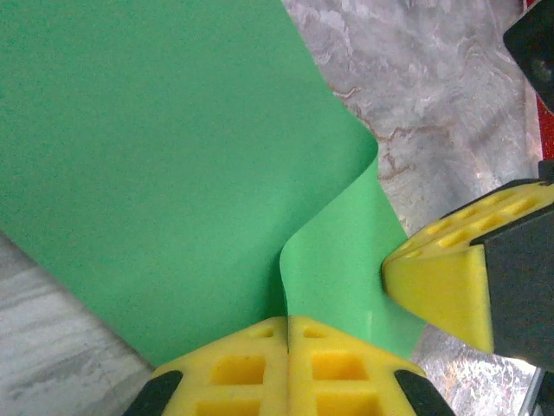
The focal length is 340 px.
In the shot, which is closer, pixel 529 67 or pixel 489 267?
pixel 489 267

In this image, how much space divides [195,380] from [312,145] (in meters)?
0.078

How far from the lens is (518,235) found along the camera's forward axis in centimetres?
9.8

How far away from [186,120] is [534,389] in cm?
29.5

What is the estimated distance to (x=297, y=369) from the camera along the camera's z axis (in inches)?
2.50

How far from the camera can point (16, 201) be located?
0.215 ft

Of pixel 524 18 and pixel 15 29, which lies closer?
pixel 15 29

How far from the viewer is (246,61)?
9.9cm

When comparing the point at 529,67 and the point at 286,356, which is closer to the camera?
the point at 286,356

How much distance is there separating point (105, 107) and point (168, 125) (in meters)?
0.015

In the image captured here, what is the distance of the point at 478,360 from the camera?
185 mm

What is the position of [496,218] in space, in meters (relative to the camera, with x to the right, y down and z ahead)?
(0.074, 0.004, 0.116)

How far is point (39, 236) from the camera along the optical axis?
6.8 centimetres

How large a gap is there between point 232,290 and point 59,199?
0.154 feet

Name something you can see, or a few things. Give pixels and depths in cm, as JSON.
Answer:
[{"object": "paper", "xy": [346, 269], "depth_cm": 11.7}]

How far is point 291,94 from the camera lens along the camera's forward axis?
109 mm

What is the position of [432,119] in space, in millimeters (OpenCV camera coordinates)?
(73, -43, 163)

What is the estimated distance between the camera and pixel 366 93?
0.133 metres
